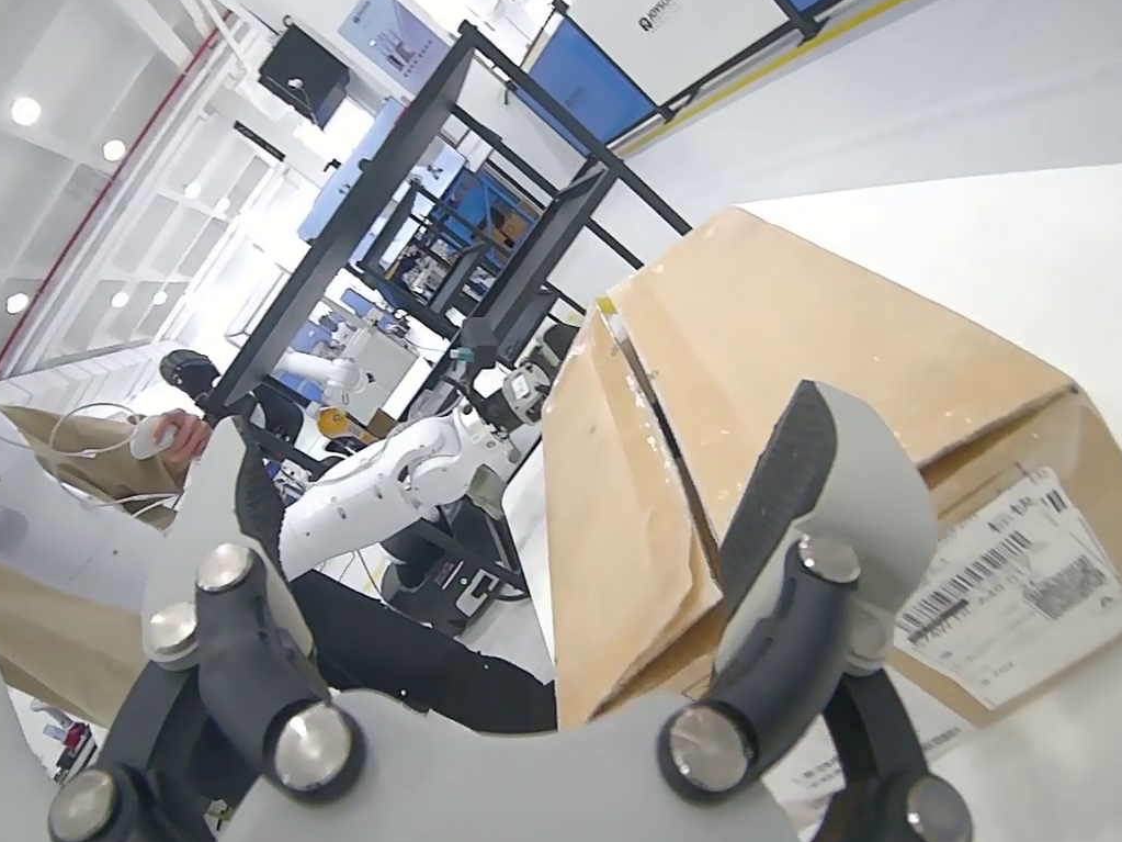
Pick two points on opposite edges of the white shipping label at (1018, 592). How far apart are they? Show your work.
Actual size ~ 8.8 cm
Endpoints: (917, 662), (1098, 538)
Size in the image = sqrt((1098 - 917)**2 + (662 - 538)**2) = 219 px
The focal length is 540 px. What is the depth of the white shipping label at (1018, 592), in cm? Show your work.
Depth = focal length * actual size / size in the image = 540 * 8.8 / 219 = 21.7 cm
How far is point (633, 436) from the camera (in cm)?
35.0
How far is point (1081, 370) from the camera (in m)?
0.292
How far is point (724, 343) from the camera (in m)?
0.332
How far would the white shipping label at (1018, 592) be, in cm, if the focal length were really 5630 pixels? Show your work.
Depth = focal length * actual size / size in the image = 5630 * 8.8 / 219 = 226.2 cm
